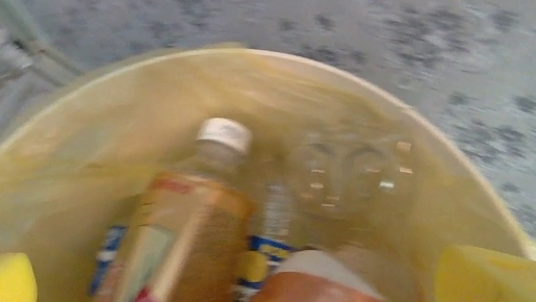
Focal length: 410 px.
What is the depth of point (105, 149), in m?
0.24
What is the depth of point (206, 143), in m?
0.25
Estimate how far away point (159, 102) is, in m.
0.24
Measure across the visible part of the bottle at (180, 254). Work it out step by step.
Real size ≈ 6.0 cm
Edges: (129, 231), (234, 280)
Size in pixels = √((234 - 129)² + (280 - 231)²) = 116 px
